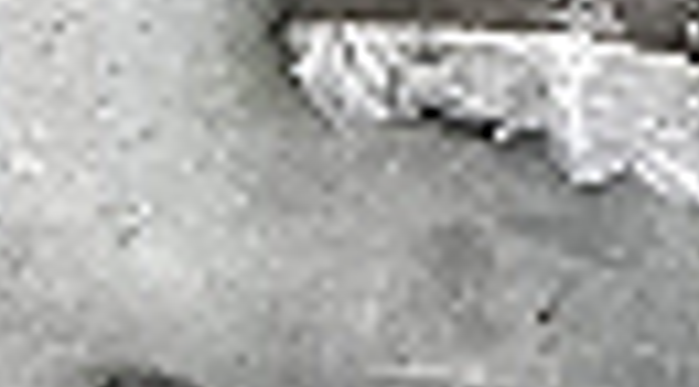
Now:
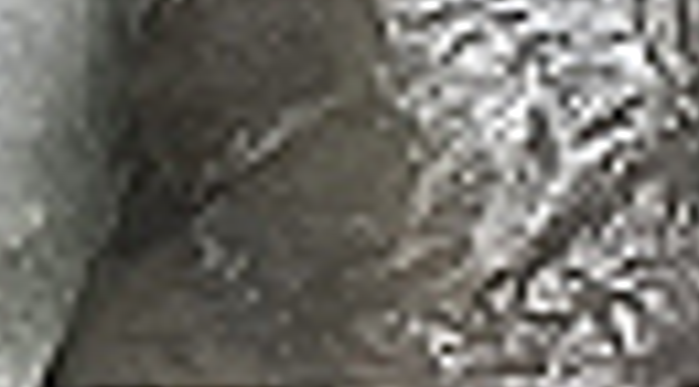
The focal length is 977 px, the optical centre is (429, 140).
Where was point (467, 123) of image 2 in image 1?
out of view
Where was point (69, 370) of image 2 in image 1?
[298, 8]
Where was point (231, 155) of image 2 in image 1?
out of view
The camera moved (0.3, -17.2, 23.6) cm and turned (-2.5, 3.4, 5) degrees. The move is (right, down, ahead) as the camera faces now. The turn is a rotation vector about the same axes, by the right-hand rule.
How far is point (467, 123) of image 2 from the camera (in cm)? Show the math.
Match in image 1: out of view, so can't triangulate
Depth ≈ 29.8 cm
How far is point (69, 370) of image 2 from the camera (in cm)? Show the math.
Match in image 1: (298, 8)
Lens distortion: small
Corrected for the turn = (298, 8) rotated by (2.5, -3.4, -5) degrees = (224, -23)
Disparity in y = -23 - 370 = -393 px
Pixels from centre = -23 - 140 = -163 px
Depth = (focal length × move down - pixels from centre × move ahead) / disparity = (977 × (-17.2) - (-163) × 23.6) / (-393) = (-16804.4 - (-3846.8)) / (-393) = -12957.6 / (-393) = 33.0 cm
